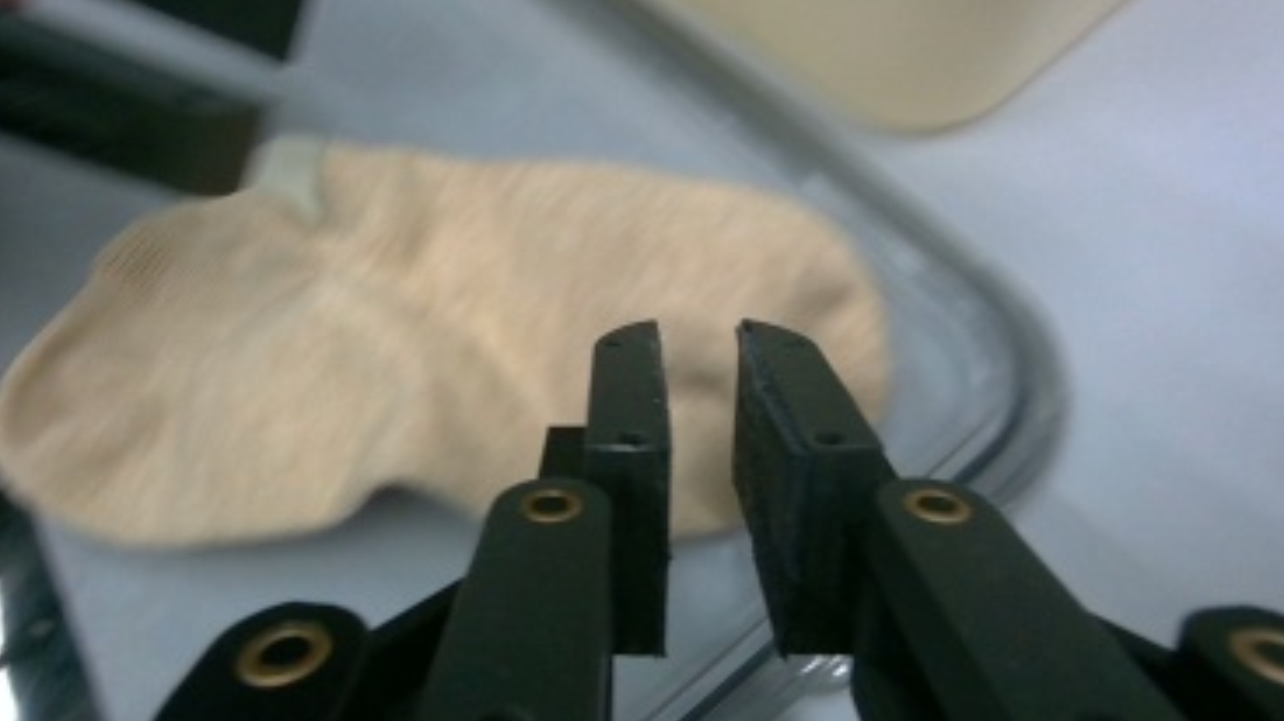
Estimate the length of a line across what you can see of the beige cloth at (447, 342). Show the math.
Real size ≈ 14.7 cm
Edges: (27, 351), (884, 333)
Size in pixels = √((884 − 27)² + (351 − 333)²) = 857 px
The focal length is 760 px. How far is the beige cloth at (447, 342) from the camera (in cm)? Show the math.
Depth = focal length × real size / size in pixels = 760 × 14.7 / 857 = 13.0 cm
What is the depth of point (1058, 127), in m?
0.166
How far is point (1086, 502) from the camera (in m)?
0.127
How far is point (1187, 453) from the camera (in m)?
0.129
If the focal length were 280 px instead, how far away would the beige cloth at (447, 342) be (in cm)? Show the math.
Depth = focal length × real size / size in pixels = 280 × 14.7 / 857 = 4.8 cm
